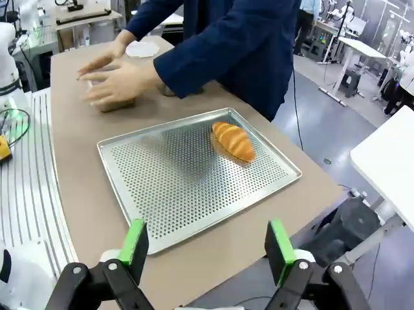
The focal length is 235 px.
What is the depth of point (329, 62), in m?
4.212
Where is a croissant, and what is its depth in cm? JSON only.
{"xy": [234, 139], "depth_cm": 55.0}
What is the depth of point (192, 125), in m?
0.630
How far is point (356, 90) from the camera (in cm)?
333.3
